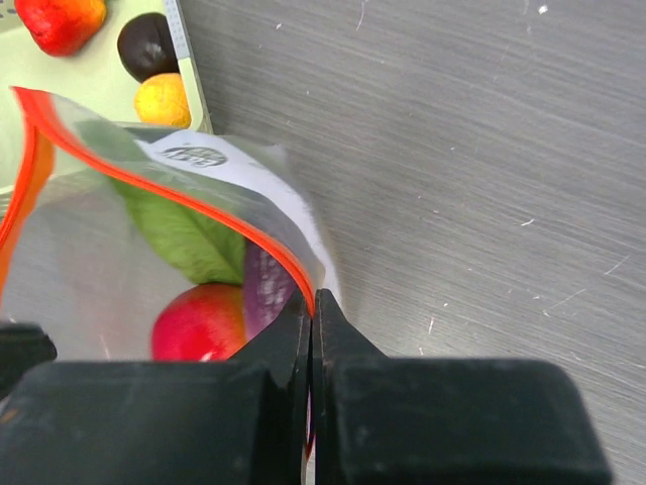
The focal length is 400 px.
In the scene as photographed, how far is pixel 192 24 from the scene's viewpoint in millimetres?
410

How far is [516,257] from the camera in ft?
1.257

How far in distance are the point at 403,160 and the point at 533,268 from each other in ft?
0.539

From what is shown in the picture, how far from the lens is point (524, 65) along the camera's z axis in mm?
386

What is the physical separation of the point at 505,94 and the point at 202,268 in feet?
1.114

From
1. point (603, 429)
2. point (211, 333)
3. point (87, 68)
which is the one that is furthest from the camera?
point (87, 68)

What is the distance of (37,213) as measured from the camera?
16.38 inches

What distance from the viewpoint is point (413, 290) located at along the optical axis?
389 mm

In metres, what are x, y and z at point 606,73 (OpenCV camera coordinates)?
(0.280, -0.169, 0.381)

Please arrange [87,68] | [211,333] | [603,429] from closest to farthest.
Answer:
[211,333]
[603,429]
[87,68]

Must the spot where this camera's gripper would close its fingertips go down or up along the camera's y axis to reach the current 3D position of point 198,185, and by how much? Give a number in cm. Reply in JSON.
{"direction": "up", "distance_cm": 4.1}

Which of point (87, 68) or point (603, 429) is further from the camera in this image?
point (87, 68)

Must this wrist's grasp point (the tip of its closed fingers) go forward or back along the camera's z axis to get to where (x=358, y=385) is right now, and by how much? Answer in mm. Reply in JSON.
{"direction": "back", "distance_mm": 116}

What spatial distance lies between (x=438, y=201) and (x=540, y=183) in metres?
0.100

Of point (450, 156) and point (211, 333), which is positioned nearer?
point (211, 333)

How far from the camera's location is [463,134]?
1.276ft

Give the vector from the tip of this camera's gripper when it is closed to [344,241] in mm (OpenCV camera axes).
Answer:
(29, -23, 245)

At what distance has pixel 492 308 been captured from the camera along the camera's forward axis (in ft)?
1.259

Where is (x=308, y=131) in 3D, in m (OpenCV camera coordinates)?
(-0.009, -0.116, 0.399)

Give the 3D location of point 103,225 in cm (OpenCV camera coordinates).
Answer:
(-22.3, -2.2, 41.1)

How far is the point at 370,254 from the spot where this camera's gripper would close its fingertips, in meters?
0.250

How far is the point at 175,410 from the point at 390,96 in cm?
40.7

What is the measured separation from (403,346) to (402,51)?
0.293m

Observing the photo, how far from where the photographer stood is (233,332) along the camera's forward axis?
21.9 cm

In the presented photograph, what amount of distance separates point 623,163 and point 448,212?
0.173 m

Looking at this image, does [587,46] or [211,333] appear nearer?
[211,333]

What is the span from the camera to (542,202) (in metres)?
0.382
